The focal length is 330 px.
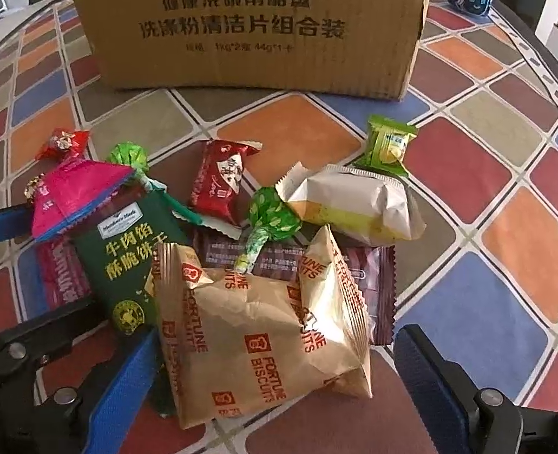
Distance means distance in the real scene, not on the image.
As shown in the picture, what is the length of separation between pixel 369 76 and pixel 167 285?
0.583ft

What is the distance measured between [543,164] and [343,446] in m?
0.228

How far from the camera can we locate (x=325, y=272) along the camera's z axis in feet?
0.337

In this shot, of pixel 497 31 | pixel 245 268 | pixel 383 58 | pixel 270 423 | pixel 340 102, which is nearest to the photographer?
pixel 270 423

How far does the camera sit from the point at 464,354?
0.407 feet

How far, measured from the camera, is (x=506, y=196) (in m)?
0.171

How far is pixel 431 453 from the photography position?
0.100 m

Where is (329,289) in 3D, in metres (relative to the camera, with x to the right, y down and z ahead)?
(0.016, 0.019, 0.101)

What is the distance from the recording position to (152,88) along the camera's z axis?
0.237 m

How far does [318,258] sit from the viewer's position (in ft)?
0.352

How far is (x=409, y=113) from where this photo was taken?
0.690 ft

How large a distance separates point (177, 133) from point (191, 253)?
0.126 m

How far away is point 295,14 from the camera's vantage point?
0.166 m

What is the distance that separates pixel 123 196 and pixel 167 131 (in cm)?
7.5

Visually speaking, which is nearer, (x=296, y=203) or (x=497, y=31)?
(x=296, y=203)

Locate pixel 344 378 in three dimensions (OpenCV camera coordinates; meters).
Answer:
(0.022, 0.052, 0.105)

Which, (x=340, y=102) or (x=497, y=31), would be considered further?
(x=497, y=31)

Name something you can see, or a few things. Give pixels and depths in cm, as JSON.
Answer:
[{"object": "green packet", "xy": [387, 144], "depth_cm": 17.2}, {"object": "white-yellow cake pack", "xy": [354, 206], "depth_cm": 13.6}, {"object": "green lollipop", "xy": [268, 217], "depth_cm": 14.1}, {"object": "red wrapper", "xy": [219, 179], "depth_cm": 15.8}]
